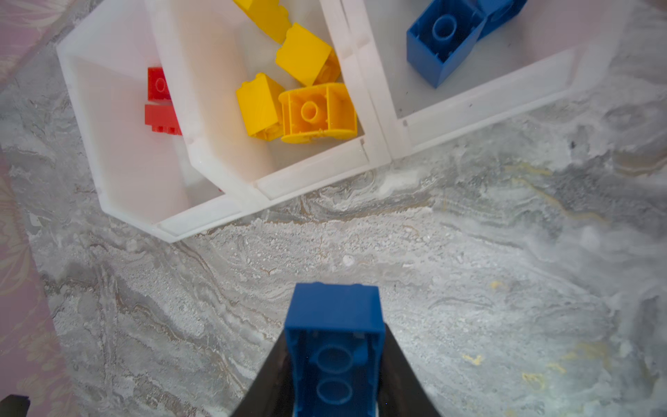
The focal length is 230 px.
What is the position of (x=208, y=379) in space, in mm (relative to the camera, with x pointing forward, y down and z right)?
(291, 205, -158)

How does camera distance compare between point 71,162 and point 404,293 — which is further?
point 71,162

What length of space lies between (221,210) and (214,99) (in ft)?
0.289

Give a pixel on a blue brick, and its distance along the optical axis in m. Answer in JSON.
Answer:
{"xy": [334, 310], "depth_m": 0.079}

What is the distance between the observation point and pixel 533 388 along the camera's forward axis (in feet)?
0.594

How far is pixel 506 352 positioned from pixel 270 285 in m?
0.216

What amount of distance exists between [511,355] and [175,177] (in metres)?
0.353

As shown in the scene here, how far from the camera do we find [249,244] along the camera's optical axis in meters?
0.254

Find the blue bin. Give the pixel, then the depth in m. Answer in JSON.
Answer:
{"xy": [486, 105], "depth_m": 0.141}

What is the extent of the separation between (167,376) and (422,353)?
33.6 cm

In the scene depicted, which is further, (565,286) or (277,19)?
(277,19)

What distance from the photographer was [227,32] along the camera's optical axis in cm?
21.1

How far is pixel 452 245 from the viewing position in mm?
191

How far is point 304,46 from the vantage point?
178mm

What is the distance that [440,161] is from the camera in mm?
188

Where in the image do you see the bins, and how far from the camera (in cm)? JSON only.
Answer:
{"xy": [310, 173], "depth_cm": 18.0}

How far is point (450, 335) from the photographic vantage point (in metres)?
0.197

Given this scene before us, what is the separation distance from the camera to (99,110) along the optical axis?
0.209 m

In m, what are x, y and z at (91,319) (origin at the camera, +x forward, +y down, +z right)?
(0.359, 0.167, -0.374)

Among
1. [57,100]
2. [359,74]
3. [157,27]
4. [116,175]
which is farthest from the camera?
[57,100]
